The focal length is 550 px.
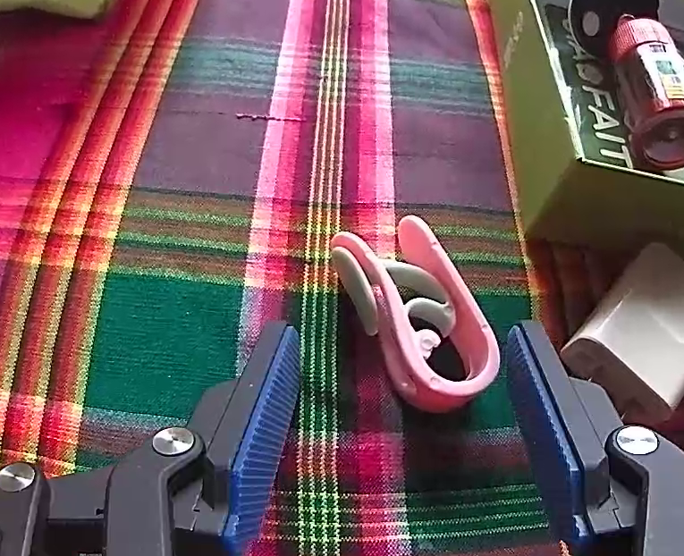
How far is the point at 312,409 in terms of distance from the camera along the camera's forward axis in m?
0.127

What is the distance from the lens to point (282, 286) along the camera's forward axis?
0.461 feet

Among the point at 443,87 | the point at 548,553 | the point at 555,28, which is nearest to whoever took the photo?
the point at 548,553

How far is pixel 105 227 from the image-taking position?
0.142 meters

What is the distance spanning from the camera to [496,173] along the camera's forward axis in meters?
0.165

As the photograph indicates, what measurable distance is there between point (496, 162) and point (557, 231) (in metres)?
0.035

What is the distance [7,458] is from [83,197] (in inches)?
2.98

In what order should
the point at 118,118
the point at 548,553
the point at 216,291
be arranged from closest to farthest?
the point at 548,553
the point at 216,291
the point at 118,118

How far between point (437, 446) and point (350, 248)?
0.171 ft

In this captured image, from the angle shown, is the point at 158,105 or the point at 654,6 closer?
the point at 158,105

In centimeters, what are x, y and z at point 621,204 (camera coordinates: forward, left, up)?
(13.0, -7.3, 1.8)

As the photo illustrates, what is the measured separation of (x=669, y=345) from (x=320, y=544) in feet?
0.313

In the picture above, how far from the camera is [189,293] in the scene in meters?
0.137

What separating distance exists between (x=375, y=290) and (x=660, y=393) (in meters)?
0.074

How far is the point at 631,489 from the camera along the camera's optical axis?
70mm

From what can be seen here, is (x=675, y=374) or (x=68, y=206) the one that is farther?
(x=68, y=206)

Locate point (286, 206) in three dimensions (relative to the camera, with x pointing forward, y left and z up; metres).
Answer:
(0.152, 0.015, 0.020)

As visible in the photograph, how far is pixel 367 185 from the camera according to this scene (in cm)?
15.8

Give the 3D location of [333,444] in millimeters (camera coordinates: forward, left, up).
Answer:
(123, 3, -39)

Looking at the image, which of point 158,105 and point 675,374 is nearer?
point 675,374

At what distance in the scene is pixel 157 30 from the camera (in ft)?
0.592

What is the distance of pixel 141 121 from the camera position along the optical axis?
0.160m

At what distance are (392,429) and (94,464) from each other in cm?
7.0
